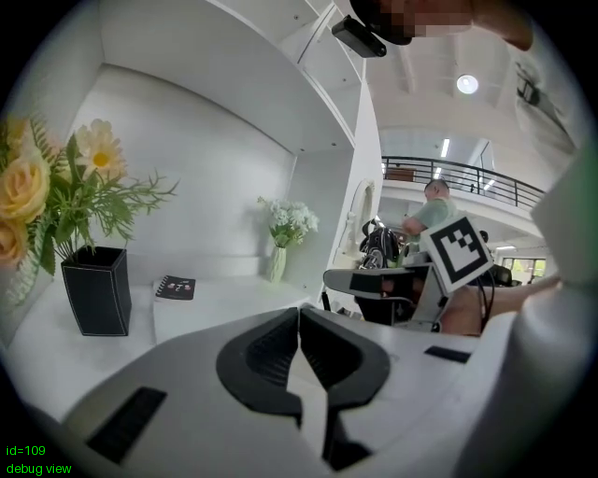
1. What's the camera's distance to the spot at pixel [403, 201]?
About 332 cm
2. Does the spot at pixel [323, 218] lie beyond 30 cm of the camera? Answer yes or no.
Yes
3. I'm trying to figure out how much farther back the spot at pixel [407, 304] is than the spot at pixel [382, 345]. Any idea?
About 8 cm
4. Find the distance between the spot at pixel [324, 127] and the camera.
About 33 cm
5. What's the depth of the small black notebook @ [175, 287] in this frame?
About 26 cm
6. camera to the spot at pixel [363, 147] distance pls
About 108 cm
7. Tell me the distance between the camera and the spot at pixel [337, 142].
About 38 cm
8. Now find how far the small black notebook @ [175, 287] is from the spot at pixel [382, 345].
About 39 cm
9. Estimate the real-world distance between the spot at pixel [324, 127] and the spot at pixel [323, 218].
About 27 cm
